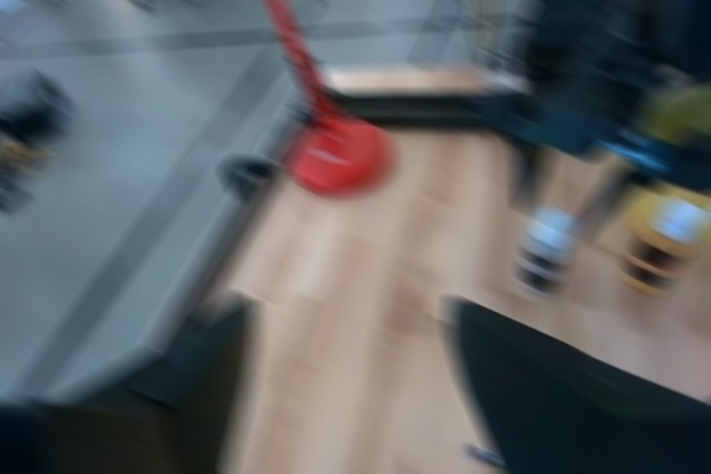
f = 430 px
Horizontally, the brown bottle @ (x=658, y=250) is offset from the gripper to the right.
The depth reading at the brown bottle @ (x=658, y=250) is 14.9 in.
